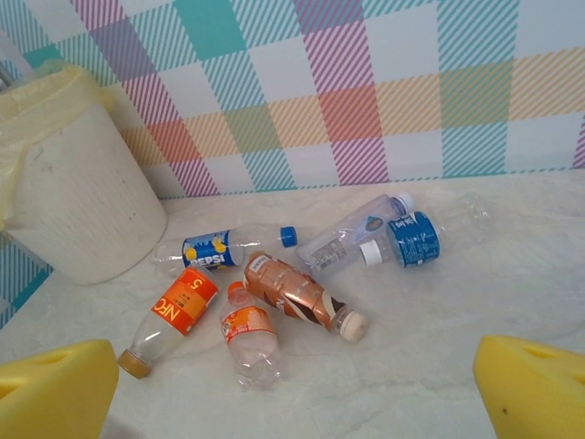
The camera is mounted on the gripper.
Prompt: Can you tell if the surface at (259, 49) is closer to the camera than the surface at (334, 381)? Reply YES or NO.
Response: NO.

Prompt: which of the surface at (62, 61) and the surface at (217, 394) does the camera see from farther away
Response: The surface at (62, 61).

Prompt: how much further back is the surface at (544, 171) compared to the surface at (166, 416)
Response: Roughly 12 cm.

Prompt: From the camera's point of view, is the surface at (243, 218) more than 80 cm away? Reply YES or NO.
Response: NO.

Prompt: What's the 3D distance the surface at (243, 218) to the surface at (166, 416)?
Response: Roughly 34 cm.

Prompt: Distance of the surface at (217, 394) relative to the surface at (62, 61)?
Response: Roughly 63 cm.

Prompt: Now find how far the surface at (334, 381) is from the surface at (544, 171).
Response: Roughly 45 cm.

